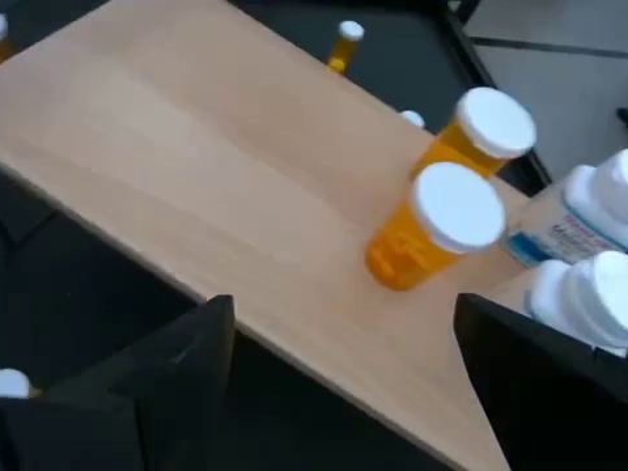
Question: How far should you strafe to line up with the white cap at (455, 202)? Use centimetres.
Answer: 5.9 cm to the right

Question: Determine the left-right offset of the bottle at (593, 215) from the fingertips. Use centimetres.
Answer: 14.6 cm to the right

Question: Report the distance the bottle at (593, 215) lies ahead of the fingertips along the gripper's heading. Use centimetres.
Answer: 12.1 cm

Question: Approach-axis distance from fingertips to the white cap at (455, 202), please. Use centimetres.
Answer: 9.0 cm

